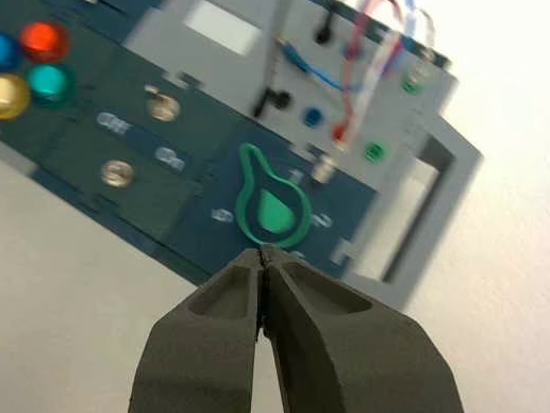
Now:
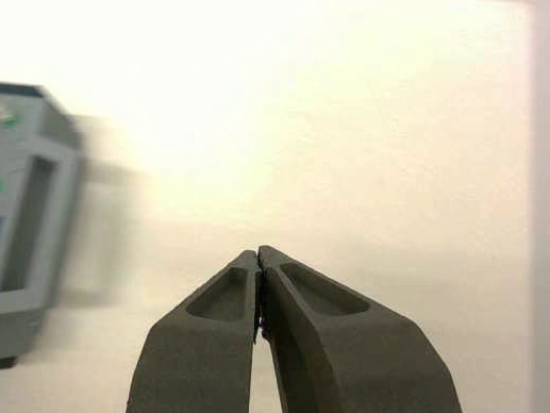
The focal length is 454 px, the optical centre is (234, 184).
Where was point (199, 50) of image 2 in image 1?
out of view
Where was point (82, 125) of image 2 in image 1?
hidden
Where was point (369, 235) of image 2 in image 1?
out of view
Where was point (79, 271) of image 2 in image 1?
[366, 262]
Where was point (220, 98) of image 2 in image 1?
out of view
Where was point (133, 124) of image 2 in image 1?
[469, 129]
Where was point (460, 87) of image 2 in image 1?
out of view
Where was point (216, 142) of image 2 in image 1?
out of view
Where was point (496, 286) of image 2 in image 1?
out of view
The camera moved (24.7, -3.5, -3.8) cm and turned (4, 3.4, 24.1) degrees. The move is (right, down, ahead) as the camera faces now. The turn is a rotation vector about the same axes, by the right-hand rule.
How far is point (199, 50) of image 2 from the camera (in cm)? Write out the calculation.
Match in image 1: out of view, so can't triangulate
Estimated depth ≈ 45.7 cm
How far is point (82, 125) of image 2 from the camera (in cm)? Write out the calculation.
Match in image 1: hidden, so can't triangulate
Estimated depth ≈ 44.4 cm
